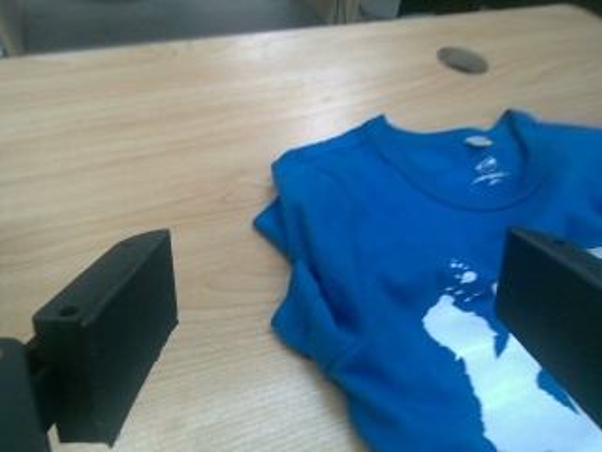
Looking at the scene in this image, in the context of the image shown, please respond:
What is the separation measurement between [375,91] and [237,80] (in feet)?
0.356

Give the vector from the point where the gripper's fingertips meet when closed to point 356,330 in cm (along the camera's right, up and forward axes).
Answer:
(1.6, -4.0, 6.9)

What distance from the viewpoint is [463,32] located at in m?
0.413

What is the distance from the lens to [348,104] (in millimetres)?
308

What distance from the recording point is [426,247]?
224mm

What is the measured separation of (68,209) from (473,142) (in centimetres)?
26.0

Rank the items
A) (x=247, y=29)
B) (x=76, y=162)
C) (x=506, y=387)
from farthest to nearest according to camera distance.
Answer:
(x=247, y=29), (x=76, y=162), (x=506, y=387)

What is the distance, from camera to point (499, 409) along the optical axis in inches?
6.83

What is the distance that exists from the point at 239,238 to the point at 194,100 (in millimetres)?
126

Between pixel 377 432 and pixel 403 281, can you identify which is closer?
pixel 377 432

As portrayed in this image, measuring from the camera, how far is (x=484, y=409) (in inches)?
6.82

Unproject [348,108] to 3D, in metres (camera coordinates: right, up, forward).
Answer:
(0.036, 0.088, 0.306)

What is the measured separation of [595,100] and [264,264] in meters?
0.344

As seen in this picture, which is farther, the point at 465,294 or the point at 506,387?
the point at 465,294

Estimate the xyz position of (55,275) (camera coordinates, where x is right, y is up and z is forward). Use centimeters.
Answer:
(-11.7, -2.4, 19.0)

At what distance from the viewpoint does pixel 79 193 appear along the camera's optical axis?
223 millimetres

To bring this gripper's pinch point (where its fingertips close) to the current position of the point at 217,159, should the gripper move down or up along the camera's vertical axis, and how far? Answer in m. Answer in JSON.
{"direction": "up", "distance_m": 0.048}

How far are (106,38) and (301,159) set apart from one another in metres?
1.360

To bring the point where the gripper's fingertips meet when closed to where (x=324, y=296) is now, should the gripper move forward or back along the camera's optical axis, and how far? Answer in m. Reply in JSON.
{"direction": "forward", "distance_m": 0.077}

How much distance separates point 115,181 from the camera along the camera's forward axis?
0.760ft

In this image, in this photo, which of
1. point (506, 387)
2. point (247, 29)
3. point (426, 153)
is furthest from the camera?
point (247, 29)

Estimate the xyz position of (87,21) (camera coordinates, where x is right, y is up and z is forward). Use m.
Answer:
(-0.718, 0.686, 1.340)

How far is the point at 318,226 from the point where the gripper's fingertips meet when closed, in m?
0.089

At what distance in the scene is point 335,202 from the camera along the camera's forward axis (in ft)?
0.724

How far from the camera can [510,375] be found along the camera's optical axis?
0.184 m

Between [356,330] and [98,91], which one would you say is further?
[98,91]

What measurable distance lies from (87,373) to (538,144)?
11.85 inches
